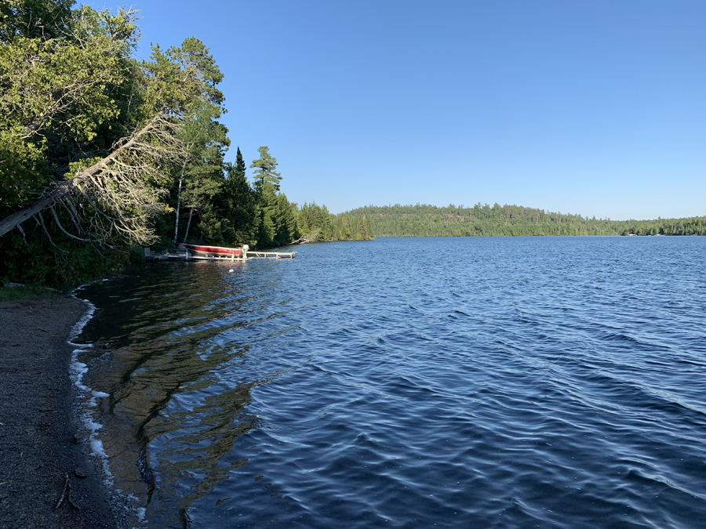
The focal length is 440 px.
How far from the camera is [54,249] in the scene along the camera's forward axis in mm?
19891

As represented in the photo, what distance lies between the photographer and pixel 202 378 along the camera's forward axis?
35.9 ft

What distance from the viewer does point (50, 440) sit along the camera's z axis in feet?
22.3

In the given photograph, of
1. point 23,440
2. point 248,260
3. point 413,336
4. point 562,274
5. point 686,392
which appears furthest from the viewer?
point 248,260

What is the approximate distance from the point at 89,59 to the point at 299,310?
1427 cm

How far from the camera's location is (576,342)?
15031mm

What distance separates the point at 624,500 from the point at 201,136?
47.8 meters

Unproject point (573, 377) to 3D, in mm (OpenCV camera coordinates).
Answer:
(5688, 2920, 11336)

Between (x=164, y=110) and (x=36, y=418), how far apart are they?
61.1ft

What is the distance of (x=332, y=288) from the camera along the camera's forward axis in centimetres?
3077

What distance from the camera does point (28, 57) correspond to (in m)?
18.2

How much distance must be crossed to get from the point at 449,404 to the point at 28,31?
83.6 feet

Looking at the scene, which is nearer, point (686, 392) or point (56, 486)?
point (56, 486)

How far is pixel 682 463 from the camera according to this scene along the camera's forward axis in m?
7.00

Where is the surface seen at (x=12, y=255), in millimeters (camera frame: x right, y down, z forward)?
(-14795, -375, 19078)

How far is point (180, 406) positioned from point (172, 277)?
2448 centimetres

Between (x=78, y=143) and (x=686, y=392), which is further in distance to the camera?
(x=78, y=143)

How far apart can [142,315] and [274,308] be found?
6026 millimetres

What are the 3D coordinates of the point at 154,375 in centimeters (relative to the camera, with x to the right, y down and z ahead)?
(-492, 275, 1090)

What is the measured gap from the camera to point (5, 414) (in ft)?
23.7

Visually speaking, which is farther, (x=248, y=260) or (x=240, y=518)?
(x=248, y=260)

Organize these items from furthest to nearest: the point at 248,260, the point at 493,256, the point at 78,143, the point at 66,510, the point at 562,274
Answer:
1. the point at 493,256
2. the point at 248,260
3. the point at 562,274
4. the point at 78,143
5. the point at 66,510

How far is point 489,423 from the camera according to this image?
8.57 m
